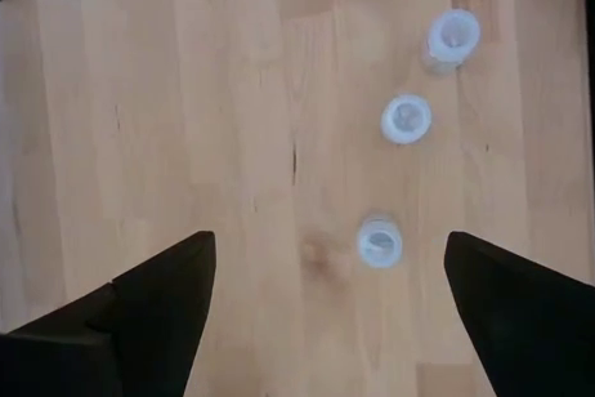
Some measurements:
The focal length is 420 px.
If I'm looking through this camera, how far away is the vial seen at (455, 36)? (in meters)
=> 0.277 meters
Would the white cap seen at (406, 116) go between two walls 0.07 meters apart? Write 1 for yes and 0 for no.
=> 1
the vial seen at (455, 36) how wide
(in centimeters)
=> 3.3 centimeters
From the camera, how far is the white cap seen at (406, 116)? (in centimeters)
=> 28.6 centimeters
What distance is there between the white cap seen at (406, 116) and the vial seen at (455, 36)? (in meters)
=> 0.061 meters
